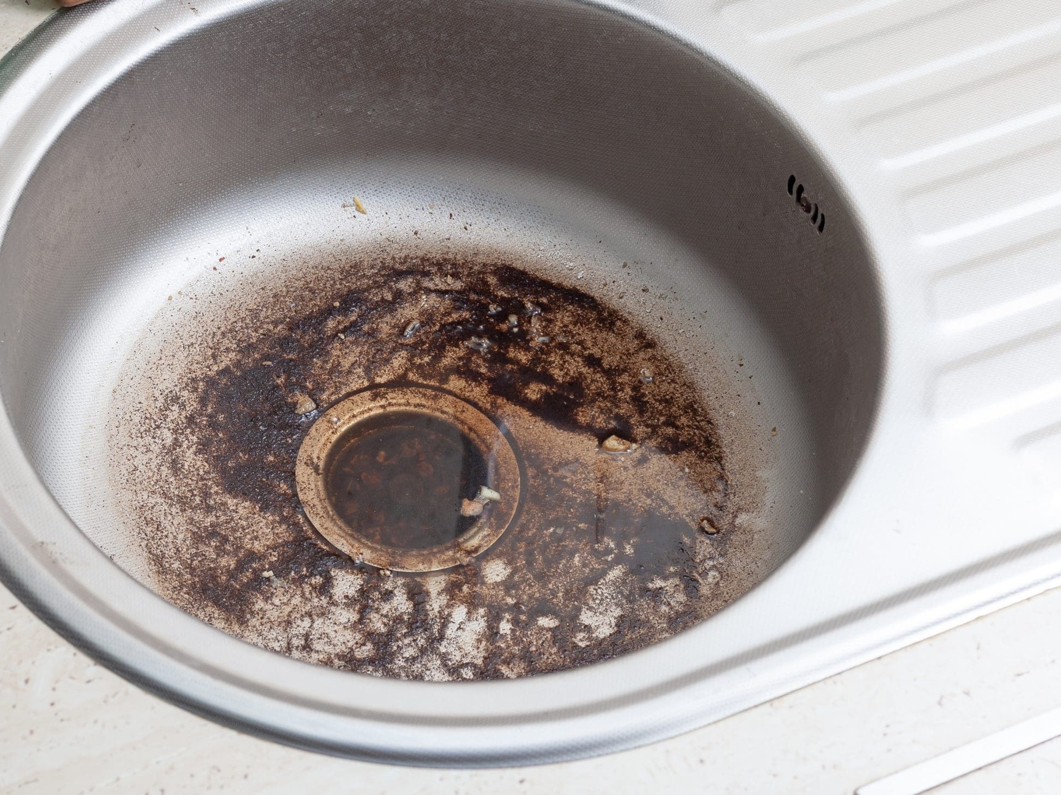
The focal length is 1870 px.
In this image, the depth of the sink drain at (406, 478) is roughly 91 cm.
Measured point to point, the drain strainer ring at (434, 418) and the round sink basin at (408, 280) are 8 cm apart.
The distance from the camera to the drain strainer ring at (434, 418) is 93 cm.
